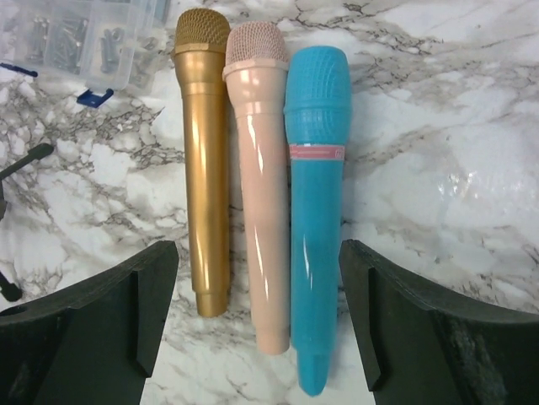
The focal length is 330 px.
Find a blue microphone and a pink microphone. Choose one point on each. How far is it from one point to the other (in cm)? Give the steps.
Blue microphone: pixel (318, 86), depth ≈ 20.0 cm
Pink microphone: pixel (255, 71), depth ≈ 21.4 cm
Gap in the image plane ≈ 4.2 cm
Depth gap = 21.4 - 20.0 = 1.4 cm
Total distance = √(gap in the image plane² + depth gap²) = √(4.2² + 1.4²) = 4.4 cm
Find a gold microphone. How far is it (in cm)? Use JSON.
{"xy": [203, 29], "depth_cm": 23.4}
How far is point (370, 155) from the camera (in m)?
0.231
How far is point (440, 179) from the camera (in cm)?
21.3
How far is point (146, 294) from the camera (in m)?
0.111
